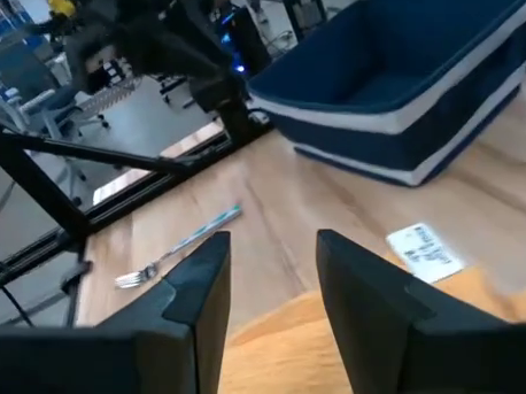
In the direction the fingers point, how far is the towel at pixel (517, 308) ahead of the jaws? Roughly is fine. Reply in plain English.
In the pointing direction, the distance still to close between the jaws and the towel at pixel (517, 308) is 5 in.
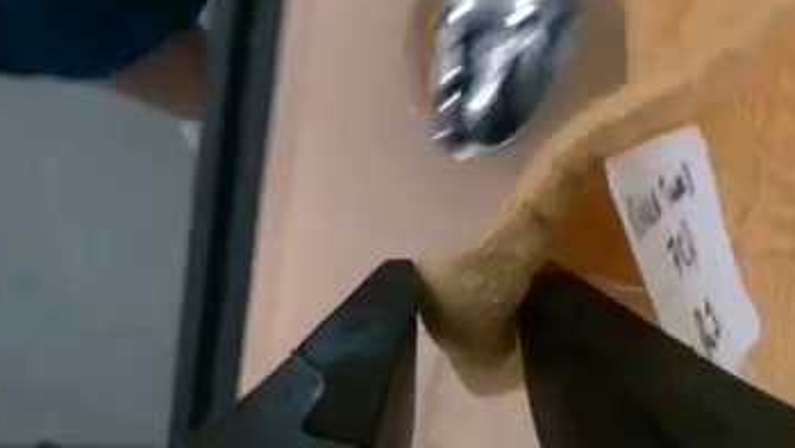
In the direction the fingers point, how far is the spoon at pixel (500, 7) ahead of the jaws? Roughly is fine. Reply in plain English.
In the pointing direction, the distance still to close between the jaws and the spoon at pixel (500, 7) is 2 in.
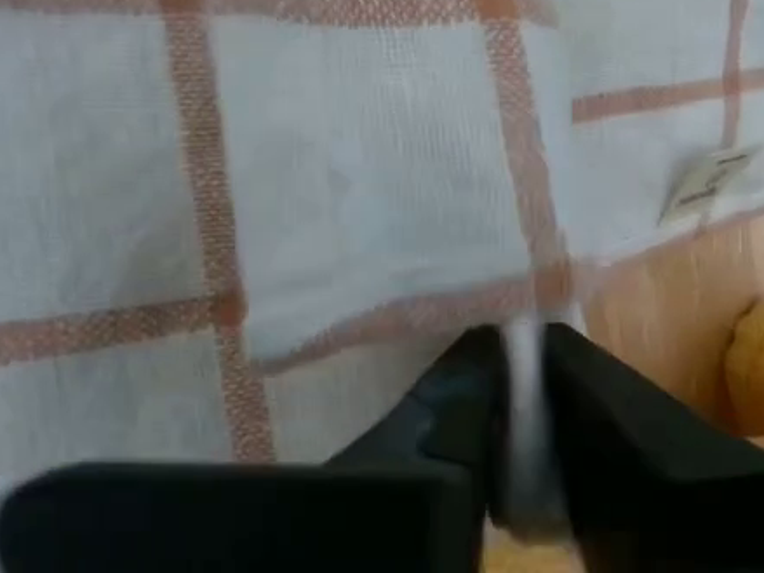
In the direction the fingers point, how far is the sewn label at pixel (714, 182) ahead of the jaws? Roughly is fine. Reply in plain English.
In the pointing direction, the distance still to close between the jaws and the sewn label at pixel (714, 182) is 4 in.
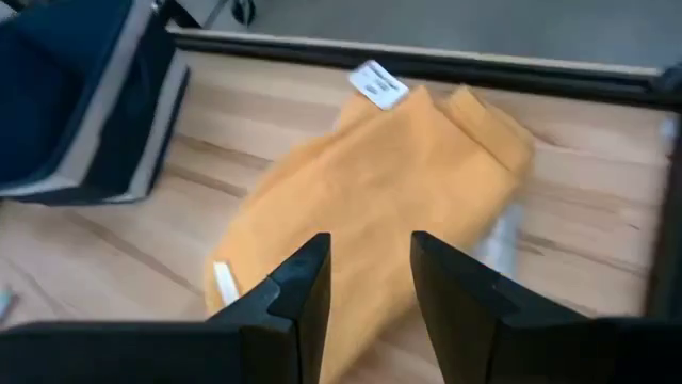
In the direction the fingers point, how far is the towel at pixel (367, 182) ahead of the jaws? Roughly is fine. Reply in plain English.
In the pointing direction, the distance still to close between the jaws and the towel at pixel (367, 182) is 7 in.
